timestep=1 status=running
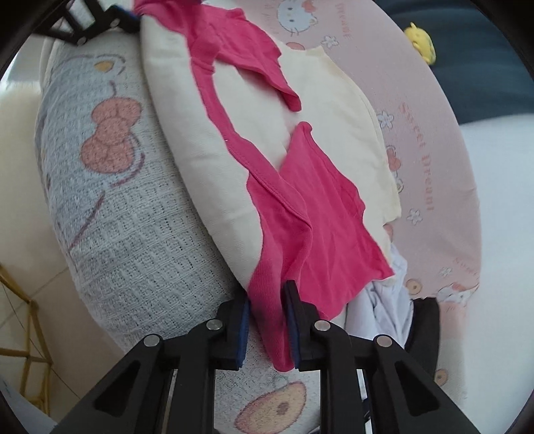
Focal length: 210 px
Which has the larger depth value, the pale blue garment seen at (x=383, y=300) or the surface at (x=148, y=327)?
the pale blue garment seen at (x=383, y=300)
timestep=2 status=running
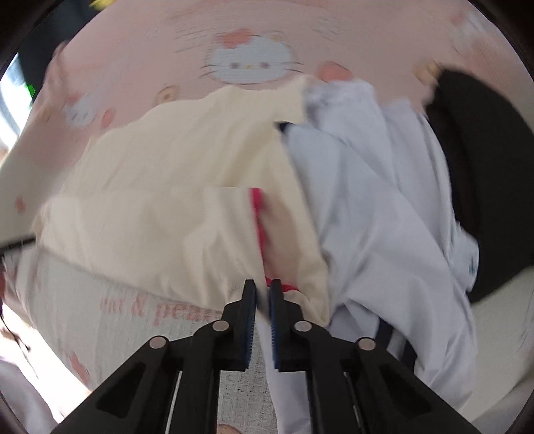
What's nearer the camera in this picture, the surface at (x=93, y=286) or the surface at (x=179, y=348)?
the surface at (x=179, y=348)
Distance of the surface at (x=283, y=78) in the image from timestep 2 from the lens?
32.6 cm
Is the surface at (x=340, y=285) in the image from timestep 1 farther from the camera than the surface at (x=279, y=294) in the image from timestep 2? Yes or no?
yes
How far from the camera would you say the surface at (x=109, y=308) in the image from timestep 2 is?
18.5 cm
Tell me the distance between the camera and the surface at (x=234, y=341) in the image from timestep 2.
6.9 cm
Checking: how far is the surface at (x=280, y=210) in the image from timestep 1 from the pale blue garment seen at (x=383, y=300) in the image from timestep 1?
19.3 cm
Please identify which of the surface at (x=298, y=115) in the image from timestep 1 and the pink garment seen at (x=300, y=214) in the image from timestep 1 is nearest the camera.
the pink garment seen at (x=300, y=214) in the image from timestep 1
